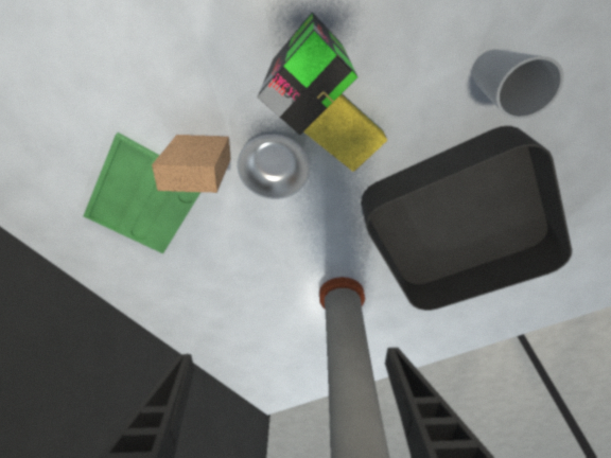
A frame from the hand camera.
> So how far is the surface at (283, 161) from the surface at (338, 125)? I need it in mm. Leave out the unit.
108
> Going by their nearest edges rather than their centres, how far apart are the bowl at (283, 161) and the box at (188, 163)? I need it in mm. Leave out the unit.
14
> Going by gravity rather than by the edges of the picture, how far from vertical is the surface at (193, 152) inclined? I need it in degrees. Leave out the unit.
0
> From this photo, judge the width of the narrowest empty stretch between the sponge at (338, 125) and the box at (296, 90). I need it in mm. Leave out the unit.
27
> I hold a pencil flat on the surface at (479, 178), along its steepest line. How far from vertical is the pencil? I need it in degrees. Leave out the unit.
90
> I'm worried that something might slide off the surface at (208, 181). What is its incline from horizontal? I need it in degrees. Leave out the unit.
0
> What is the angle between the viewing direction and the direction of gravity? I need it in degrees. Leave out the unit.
38
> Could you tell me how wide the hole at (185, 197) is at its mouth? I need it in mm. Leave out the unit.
24
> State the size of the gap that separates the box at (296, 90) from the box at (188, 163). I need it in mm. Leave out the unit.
127
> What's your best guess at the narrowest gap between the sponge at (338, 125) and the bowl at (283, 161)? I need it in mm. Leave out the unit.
19
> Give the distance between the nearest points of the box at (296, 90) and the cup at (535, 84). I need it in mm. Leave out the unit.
162
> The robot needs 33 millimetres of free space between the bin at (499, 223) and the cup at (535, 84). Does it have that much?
yes
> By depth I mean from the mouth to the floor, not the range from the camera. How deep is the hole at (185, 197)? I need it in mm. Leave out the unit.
3
